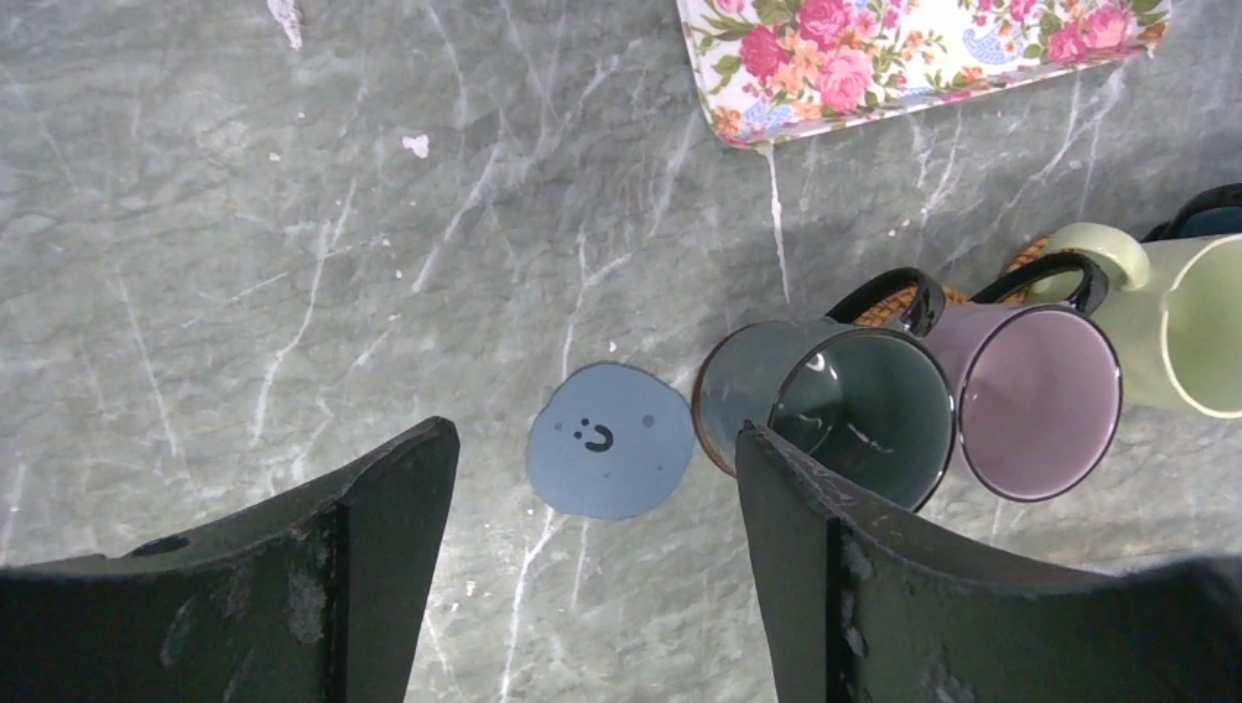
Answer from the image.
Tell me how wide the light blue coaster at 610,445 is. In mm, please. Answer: 83 millimetres.
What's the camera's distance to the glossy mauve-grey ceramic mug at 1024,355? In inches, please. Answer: 12.9 inches.
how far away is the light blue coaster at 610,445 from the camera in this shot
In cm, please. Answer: 33.3 centimetres.
